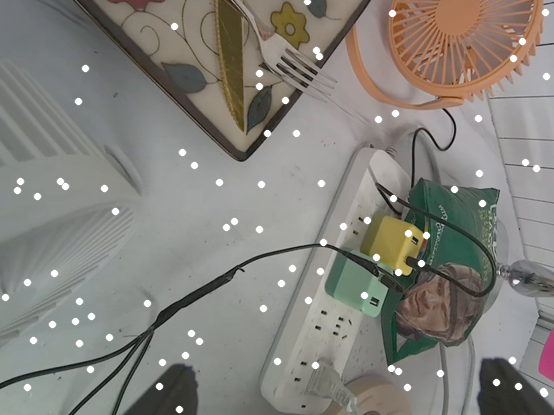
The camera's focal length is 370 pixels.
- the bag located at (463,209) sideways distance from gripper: 15.5 cm to the right
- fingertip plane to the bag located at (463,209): 25.8 cm
